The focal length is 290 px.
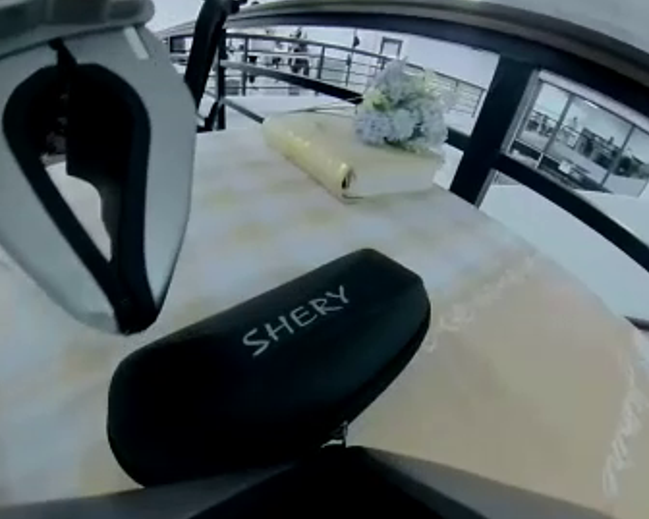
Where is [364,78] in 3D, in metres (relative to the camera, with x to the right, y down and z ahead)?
(0.614, -3.094, 4.623)

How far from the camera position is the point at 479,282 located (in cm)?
23.0

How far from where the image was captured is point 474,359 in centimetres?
16.4

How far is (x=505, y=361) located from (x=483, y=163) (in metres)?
0.390

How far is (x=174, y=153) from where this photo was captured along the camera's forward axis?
9.7cm

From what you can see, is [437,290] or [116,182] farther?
[437,290]

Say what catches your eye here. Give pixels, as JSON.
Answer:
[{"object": "case", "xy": [271, 352]}]

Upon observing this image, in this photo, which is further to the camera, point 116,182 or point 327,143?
point 327,143

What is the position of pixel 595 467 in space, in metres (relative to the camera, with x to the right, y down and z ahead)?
(0.161, 0.119, 0.102)

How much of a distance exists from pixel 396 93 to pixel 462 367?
0.311 m

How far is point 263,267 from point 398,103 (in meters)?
0.262

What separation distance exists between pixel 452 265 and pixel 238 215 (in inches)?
7.82

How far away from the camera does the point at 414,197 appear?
1.132 feet

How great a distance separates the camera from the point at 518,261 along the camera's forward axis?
269 mm

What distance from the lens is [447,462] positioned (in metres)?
0.111

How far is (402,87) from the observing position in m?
0.323

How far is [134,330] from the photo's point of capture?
82 millimetres

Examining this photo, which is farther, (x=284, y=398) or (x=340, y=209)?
(x=340, y=209)
